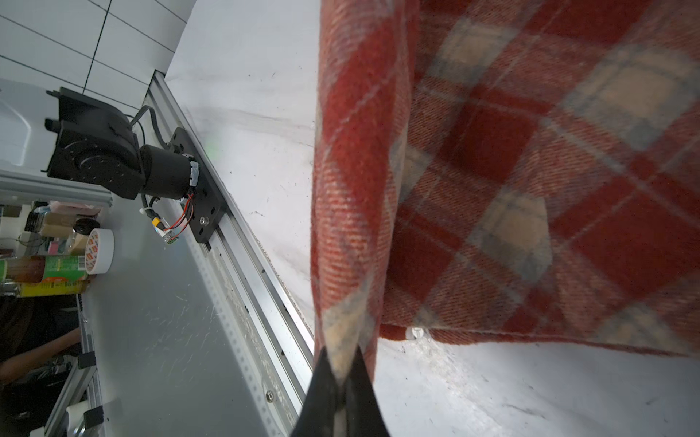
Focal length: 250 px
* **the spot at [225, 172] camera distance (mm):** 336
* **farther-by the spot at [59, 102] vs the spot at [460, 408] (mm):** 80
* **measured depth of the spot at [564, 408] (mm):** 135
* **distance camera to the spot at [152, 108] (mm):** 495
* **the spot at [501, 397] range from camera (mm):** 150
